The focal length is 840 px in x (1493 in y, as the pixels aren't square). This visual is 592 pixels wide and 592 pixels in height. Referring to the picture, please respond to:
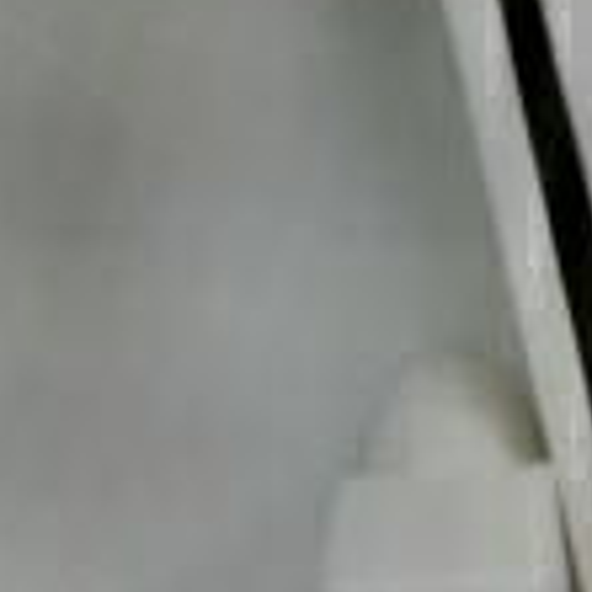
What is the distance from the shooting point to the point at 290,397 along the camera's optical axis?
149 millimetres

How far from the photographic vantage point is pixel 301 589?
155mm

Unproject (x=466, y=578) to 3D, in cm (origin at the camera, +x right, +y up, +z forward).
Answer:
(2.1, -2.0, 10.3)

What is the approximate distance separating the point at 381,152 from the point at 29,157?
60mm

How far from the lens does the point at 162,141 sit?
145 millimetres

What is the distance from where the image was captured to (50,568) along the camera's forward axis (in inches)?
6.45

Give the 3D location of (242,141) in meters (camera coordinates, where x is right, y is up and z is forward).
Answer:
(-0.009, 0.015, 0.142)

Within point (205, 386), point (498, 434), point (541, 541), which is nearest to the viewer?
point (541, 541)

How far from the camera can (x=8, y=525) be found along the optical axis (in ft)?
0.54

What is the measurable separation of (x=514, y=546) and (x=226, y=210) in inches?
2.43

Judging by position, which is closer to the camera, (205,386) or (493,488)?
(493,488)

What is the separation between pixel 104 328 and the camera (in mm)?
153

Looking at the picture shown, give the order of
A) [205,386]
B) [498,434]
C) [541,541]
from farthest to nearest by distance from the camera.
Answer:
[205,386]
[498,434]
[541,541]

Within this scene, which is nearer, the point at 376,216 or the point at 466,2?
the point at 466,2

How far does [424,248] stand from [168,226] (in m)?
0.04

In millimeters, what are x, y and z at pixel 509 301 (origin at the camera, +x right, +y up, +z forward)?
(36, -1, 138)

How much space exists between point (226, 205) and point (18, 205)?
3.6 cm

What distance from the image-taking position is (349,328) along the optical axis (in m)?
0.14

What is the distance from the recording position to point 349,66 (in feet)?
0.45

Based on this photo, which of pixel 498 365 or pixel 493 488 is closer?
pixel 493 488

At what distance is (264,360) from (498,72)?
0.186 feet

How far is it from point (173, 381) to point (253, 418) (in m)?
0.01

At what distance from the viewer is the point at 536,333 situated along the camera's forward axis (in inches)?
4.45
